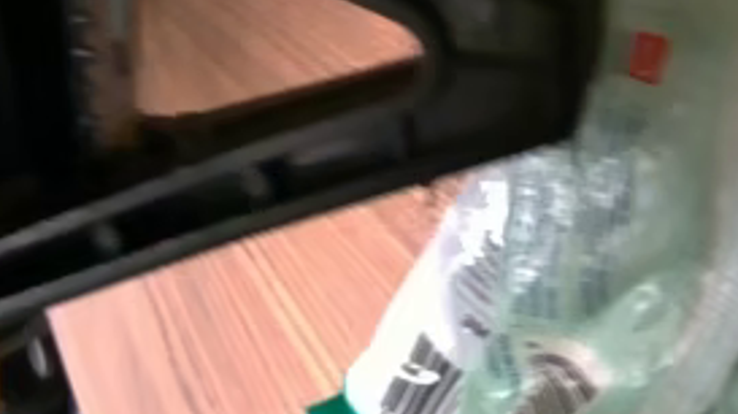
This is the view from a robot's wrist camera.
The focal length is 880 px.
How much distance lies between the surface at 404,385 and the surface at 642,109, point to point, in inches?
4.3 inches

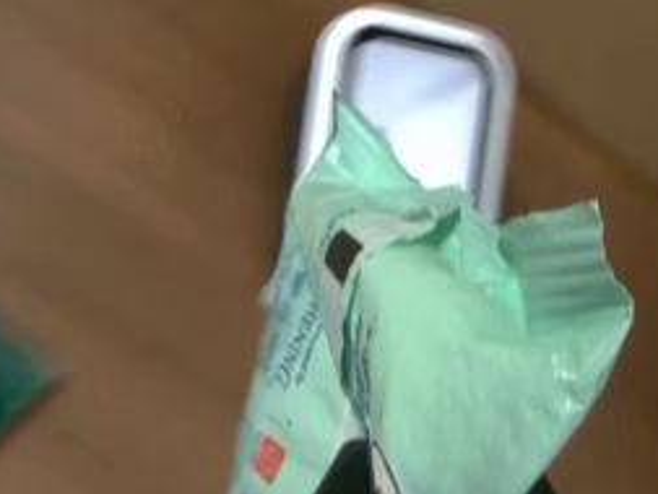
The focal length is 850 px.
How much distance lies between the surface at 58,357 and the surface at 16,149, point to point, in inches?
3.5 inches

